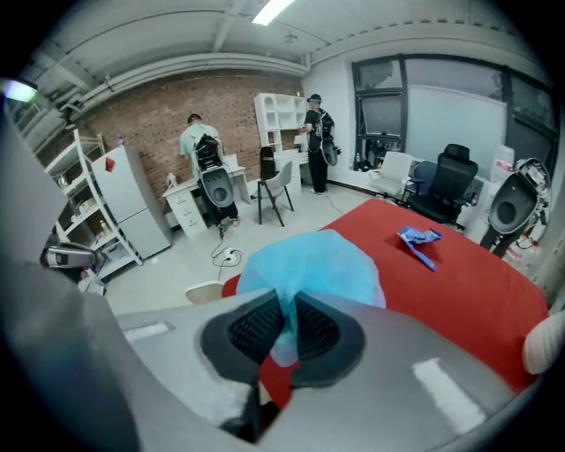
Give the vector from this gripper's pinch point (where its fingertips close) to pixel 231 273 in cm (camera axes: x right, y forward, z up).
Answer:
(-53.3, 109.2, -45.4)

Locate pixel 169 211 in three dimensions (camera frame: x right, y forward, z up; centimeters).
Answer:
(-200.6, 182.8, 17.2)

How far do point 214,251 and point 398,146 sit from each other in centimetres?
331.5

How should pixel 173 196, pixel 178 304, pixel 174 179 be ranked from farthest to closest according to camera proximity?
pixel 174 179
pixel 173 196
pixel 178 304

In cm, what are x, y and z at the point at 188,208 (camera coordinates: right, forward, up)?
(-138.0, 161.5, 17.9)

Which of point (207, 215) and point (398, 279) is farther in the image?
point (207, 215)

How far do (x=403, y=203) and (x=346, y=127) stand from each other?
1708mm

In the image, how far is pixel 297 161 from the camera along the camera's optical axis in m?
2.285

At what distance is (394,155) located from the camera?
1.636 metres

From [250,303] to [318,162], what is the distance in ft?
8.022

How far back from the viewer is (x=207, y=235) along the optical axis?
5.813ft

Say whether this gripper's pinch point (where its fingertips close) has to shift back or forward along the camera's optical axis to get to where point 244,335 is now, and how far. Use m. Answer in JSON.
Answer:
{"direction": "back", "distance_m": 0.038}

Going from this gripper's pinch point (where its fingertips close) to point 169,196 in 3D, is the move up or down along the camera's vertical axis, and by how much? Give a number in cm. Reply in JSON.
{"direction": "up", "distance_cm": 38.0}

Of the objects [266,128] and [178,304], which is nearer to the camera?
[178,304]

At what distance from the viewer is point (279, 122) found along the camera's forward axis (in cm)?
215.5

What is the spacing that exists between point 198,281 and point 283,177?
144.1 centimetres

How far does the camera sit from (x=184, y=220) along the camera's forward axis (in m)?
1.619

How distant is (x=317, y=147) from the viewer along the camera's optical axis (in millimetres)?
2035

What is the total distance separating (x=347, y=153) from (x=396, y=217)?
2.527m

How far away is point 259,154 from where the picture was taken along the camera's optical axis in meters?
2.437

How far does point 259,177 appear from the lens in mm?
2672

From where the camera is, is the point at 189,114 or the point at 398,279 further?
the point at 189,114

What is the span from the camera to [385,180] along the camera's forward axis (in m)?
1.756

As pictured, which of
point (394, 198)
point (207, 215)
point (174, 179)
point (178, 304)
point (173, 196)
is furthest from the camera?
point (207, 215)

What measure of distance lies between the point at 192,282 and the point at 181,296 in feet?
0.570

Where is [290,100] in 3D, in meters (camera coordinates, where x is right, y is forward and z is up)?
(0.076, 2.031, 2.333)

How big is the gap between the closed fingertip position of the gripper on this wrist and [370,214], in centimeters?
41.3
